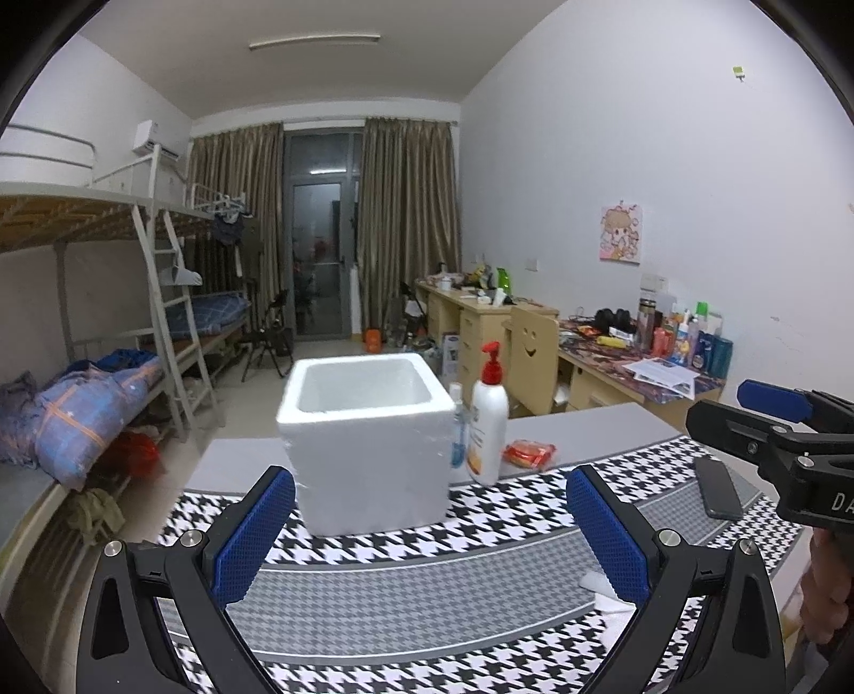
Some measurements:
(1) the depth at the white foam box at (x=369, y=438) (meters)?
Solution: 0.300 meters
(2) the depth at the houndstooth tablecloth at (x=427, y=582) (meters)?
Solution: 0.285 meters
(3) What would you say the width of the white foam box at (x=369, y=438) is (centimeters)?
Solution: 16.8 centimeters
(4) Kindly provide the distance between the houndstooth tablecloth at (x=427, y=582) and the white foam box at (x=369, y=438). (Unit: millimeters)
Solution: 162 millimeters
